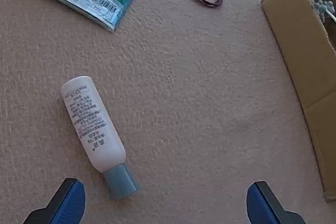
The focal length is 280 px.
[request] how wide the pink grey-capped bottle at (96, 131) is? Reply in plain English.
[reply] From the image, the width of the pink grey-capped bottle at (96, 131) is estimated at 2.1 centimeters.
[request] Quick question, how long is the pink grey-capped bottle at (96, 131)? Reply in plain English.
[reply] The maximum extent of the pink grey-capped bottle at (96, 131) is roughly 7.2 centimeters.
[request] camera to the pink grey-capped bottle at (96, 131) distance pls
Reply in plain English.
[reply] Measured from the camera, the pink grey-capped bottle at (96, 131) is 14.9 centimeters away.
